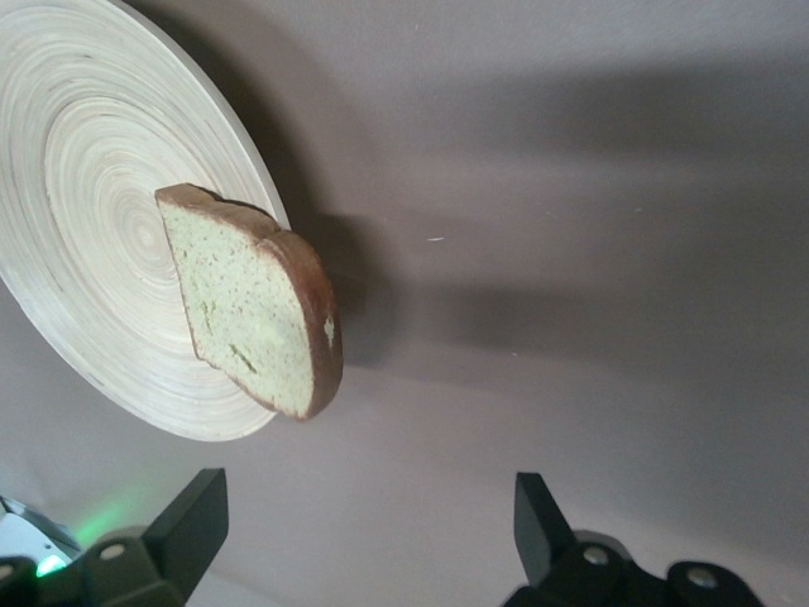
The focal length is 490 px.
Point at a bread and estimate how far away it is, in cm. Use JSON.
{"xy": [259, 304], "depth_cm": 24.4}
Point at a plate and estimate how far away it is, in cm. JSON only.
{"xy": [110, 114], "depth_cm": 29.5}
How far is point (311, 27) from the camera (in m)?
0.237
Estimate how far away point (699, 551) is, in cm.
27.7
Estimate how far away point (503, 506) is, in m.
0.325
